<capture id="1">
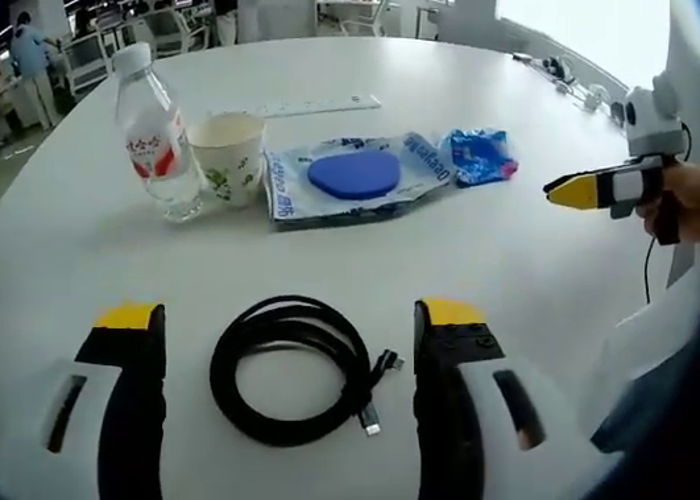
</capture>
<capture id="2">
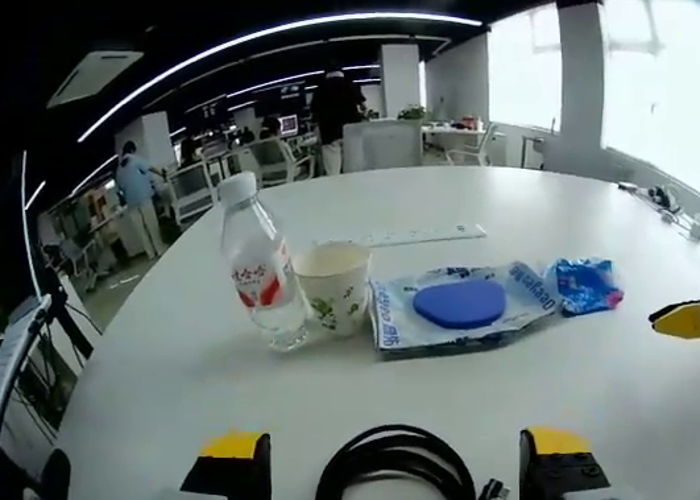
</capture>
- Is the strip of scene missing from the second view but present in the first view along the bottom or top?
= bottom
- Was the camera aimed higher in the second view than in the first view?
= yes
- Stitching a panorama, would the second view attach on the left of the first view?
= yes
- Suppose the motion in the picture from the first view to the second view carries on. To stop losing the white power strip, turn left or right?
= right
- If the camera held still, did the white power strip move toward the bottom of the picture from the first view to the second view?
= yes
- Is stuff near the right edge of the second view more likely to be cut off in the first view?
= no
